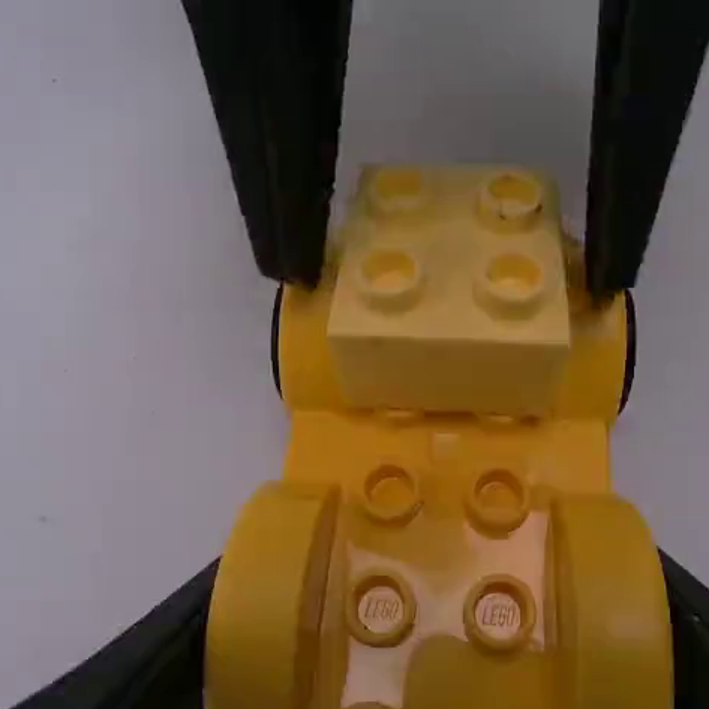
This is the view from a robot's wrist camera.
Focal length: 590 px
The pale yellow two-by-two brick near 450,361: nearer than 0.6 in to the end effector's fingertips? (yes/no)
No.

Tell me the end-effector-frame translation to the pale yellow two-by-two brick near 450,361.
Right: 0.1 in; up: 1.4 in; forward: 0.3 in.

